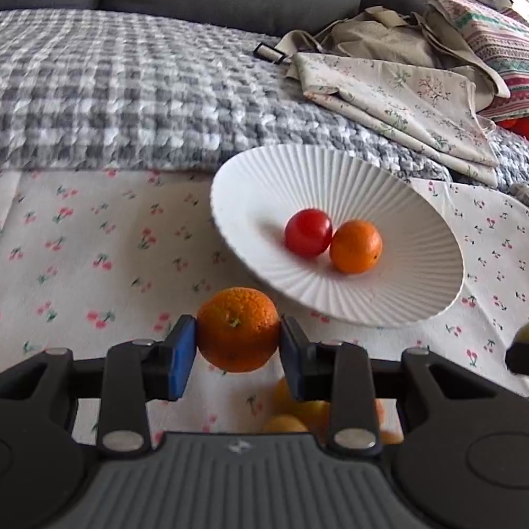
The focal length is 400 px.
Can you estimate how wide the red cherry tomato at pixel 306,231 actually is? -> Approximately 3.7cm.
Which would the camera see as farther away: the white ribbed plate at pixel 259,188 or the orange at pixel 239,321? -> Farther: the white ribbed plate
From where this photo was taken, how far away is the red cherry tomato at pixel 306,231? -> 29.4cm or so.
